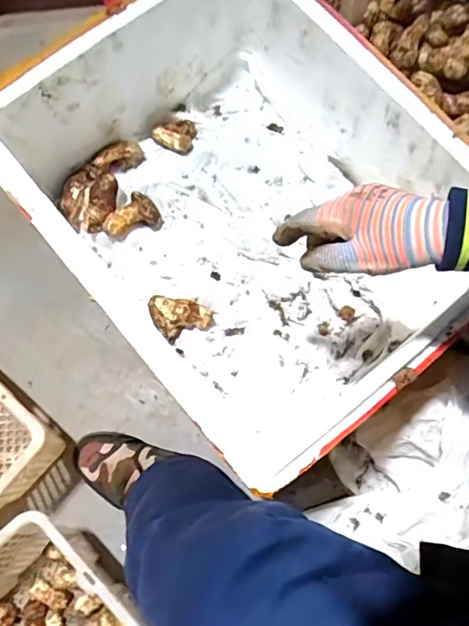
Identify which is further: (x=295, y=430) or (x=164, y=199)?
(x=164, y=199)

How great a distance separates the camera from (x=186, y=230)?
2.539 feet

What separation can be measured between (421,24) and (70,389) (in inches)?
31.80

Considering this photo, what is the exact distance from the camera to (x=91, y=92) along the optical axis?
696 millimetres

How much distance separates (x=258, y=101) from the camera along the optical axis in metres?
0.824

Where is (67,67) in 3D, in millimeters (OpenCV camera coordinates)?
(-196, -287, 644)

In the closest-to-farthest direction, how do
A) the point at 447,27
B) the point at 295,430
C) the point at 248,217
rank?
the point at 295,430 → the point at 248,217 → the point at 447,27

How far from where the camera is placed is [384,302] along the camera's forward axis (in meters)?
0.714

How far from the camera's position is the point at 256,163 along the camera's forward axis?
789mm

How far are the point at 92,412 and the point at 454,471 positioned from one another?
0.537 m

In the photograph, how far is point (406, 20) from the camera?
917 mm

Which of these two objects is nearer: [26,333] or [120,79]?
[120,79]

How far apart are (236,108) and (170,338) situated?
0.373 meters

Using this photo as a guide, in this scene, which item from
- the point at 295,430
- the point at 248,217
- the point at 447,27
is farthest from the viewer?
the point at 447,27

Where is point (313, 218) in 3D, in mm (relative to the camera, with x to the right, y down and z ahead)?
(66, -78, 437)

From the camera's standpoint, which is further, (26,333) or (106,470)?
(26,333)

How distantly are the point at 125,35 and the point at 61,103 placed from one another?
11.5 cm

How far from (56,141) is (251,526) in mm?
556

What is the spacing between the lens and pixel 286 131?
823 mm

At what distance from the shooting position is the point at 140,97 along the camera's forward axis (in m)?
0.767

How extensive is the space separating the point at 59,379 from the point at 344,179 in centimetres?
53.1

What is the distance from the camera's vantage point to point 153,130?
31.34 inches

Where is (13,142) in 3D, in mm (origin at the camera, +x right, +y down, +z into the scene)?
(-266, -204, 654)
